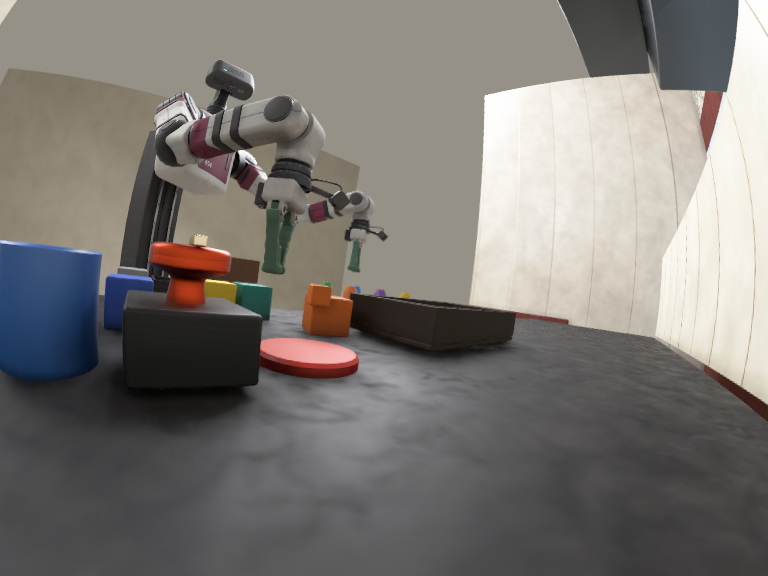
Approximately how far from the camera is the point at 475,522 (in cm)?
8.0

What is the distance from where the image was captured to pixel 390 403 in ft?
0.625

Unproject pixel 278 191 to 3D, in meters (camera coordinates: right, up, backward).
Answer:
(-0.144, 0.132, -0.396)

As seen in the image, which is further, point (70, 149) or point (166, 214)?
point (70, 149)

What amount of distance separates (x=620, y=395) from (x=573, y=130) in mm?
2358

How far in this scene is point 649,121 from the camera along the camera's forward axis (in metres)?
1.392

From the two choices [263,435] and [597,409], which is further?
[597,409]

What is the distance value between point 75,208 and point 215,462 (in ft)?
13.859

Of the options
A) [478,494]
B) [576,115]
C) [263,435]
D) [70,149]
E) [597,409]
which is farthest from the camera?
[70,149]

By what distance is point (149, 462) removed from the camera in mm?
77

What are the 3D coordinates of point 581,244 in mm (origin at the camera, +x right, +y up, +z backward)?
(1325, 292, -1794)

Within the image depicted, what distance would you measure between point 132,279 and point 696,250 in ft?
3.469

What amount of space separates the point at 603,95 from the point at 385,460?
2701mm

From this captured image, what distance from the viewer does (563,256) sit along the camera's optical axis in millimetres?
1883

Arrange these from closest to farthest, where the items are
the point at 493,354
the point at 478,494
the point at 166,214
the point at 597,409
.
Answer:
the point at 478,494 < the point at 597,409 < the point at 493,354 < the point at 166,214

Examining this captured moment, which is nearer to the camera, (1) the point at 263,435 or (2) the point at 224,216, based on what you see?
(1) the point at 263,435

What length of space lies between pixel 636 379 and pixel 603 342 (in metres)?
0.525

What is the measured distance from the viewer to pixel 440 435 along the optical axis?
0.492 ft

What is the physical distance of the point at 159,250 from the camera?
0.141m

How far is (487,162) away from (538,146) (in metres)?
0.460

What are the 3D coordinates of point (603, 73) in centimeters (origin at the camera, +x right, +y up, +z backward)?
(111.8, 109.3, -104.3)

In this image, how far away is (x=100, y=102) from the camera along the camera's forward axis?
7.143ft

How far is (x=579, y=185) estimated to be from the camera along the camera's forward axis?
5.928 ft
